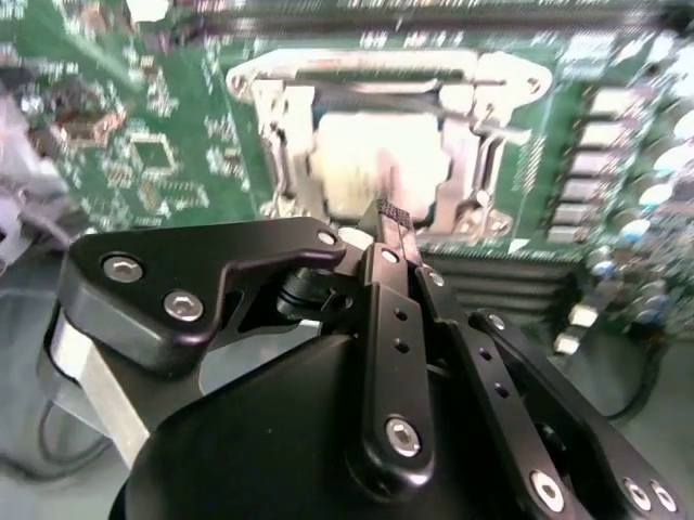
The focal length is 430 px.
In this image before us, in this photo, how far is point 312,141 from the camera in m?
0.149

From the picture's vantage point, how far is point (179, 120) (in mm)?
160

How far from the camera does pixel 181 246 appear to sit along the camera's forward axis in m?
0.086

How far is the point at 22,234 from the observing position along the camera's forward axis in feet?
0.799

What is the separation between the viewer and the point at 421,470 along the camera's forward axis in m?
0.061

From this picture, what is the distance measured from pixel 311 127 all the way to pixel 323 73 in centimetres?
1.8

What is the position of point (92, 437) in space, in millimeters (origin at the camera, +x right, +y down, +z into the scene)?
(-111, 79, 186)

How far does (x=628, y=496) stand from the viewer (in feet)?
0.250

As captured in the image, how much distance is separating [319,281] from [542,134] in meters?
0.090

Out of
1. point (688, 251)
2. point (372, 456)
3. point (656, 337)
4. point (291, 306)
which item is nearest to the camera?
point (372, 456)

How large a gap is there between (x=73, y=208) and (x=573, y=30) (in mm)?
239

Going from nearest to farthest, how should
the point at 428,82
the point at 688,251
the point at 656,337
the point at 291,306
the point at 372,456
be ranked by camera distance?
the point at 372,456
the point at 291,306
the point at 428,82
the point at 688,251
the point at 656,337

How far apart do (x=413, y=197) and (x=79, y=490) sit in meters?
0.175

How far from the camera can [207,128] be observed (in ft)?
0.527

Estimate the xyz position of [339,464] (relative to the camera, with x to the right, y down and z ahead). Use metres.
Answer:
(-0.001, 0.031, 0.063)

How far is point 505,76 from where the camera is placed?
0.128 metres

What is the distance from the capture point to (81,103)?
0.159 m

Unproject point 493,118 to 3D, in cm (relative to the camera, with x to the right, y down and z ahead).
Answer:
(4.7, -4.4, 13.4)

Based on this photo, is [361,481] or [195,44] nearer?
[361,481]

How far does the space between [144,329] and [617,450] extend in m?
0.094

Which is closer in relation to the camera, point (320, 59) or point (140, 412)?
point (140, 412)

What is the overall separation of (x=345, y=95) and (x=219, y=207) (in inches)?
3.16

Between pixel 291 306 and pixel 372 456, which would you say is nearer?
pixel 372 456
